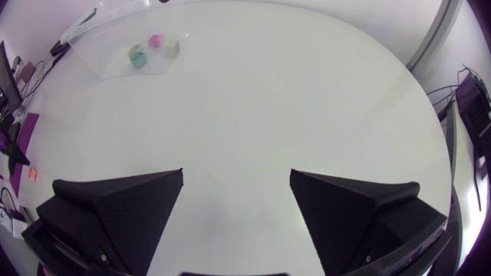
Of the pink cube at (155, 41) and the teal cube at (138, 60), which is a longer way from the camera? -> the teal cube
